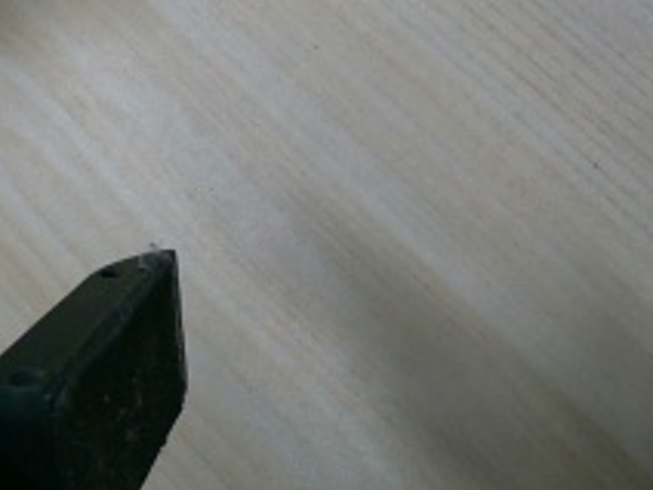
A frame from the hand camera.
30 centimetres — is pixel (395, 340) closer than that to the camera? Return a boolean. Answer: true
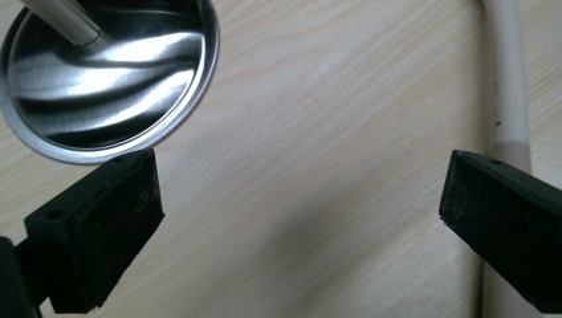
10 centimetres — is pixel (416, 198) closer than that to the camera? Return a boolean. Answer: false
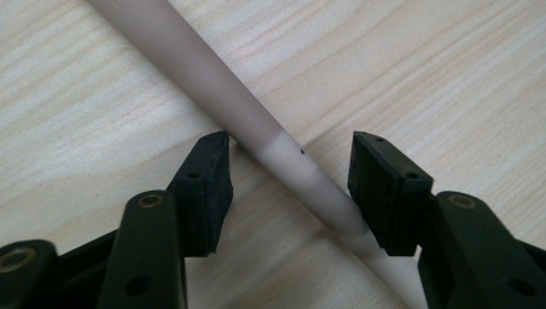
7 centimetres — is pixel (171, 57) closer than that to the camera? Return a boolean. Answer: false
